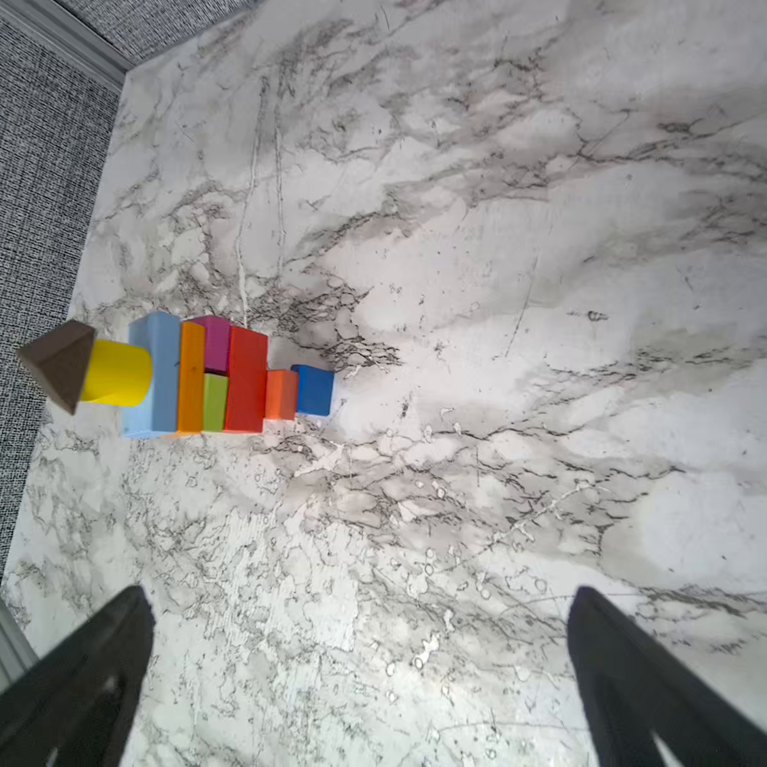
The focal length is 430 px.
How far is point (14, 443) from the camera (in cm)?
63.0
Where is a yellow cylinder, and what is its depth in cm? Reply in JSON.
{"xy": [121, 382], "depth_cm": 20.9}
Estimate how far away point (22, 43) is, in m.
0.580
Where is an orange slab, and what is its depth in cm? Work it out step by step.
Location: (191, 379)
Edges: (189, 433), (195, 323)
Size in pixels = sqrt((195 - 189)^2 + (433 - 323)^2) = 110 px
Real size ≈ 5.7 cm
Distance from the camera = focal length * real size / size in pixels = 430 * 5.7 / 110 = 22.3 cm
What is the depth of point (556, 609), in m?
0.204
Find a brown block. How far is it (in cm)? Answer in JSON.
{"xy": [58, 365], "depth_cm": 18.5}
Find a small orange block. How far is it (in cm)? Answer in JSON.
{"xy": [280, 395], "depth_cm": 27.1}
